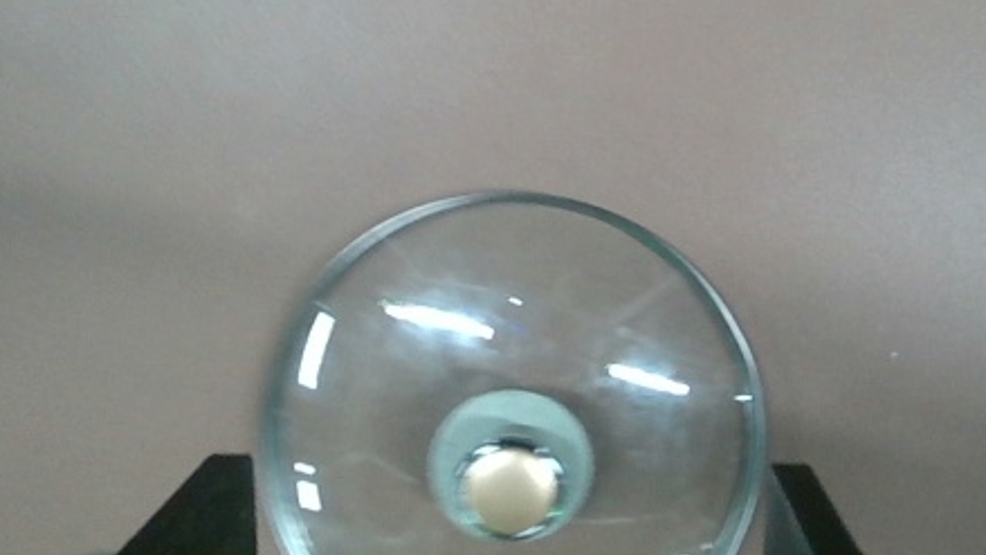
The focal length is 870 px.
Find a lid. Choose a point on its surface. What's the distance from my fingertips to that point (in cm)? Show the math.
Where the fingertips would meet: pixel (511, 509), depth ≈ 16.4 cm
Lid: pixel (378, 398), depth ≈ 41.4 cm
Forward = object depth - fingertip depth = 41.4 - 16.4 = 25.0 cm
Right of the fingertips ≈ -7.9 cm
Down from the fingertips ≈ 4.2 cm
Total distance = sqrt(forward^2 + right^2 + down^2) = sqrt(25.0^2 + (-7.9)^2 + 4.2^2) = 26.6 cm
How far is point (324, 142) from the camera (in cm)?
41.1
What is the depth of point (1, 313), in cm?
40.8
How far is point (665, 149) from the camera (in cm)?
41.6
